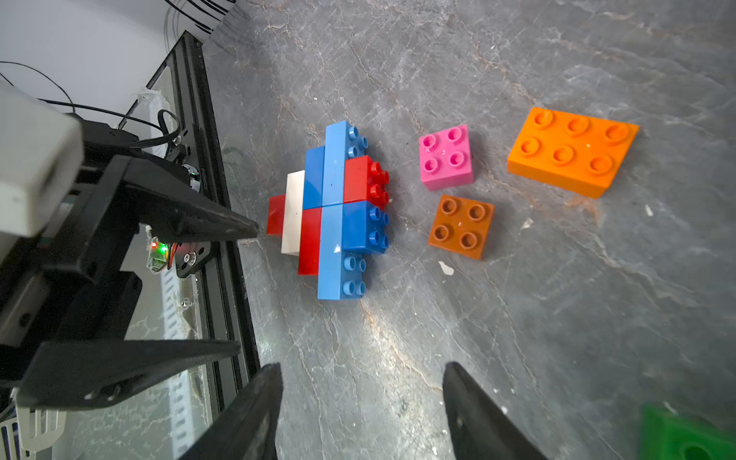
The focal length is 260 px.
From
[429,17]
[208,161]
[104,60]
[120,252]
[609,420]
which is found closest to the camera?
[609,420]

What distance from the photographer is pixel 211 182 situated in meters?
0.329

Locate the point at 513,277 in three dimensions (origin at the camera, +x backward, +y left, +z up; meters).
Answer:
(-0.155, -0.092, -0.027)

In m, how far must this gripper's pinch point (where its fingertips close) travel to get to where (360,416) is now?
0.115

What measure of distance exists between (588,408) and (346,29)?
331 mm

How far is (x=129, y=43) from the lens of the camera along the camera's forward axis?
444 millimetres

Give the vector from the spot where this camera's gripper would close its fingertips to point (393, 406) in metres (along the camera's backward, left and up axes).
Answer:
(-0.079, -0.022, -0.061)

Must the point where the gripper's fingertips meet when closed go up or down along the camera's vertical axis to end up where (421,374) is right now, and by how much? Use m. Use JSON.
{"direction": "down", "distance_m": 0.038}

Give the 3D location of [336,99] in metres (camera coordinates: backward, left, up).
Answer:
(-0.252, 0.024, 0.118)

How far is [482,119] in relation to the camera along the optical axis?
7.11 inches

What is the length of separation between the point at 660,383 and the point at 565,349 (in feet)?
0.116

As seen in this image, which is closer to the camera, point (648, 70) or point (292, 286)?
point (648, 70)

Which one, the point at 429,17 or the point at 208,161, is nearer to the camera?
the point at 429,17

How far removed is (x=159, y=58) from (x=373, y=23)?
45.7 cm

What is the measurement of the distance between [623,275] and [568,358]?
0.048 meters

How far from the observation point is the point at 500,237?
162 mm

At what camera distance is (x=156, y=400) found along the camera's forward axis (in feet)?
0.974

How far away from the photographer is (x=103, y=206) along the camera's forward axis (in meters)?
0.134

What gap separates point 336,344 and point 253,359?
107mm

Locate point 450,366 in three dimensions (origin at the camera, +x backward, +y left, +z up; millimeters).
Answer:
(-93, -32, -46)

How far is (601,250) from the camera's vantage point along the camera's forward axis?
138 mm

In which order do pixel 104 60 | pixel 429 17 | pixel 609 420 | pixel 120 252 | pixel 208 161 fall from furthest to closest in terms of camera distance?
pixel 104 60, pixel 208 161, pixel 429 17, pixel 120 252, pixel 609 420

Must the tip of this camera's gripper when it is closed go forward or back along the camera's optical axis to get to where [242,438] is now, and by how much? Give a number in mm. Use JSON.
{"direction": "back", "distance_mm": 28}

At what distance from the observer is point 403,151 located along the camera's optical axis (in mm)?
206

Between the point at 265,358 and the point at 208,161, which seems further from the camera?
the point at 208,161

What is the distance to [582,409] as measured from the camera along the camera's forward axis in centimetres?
13.0

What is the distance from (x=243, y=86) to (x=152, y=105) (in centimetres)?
24.2
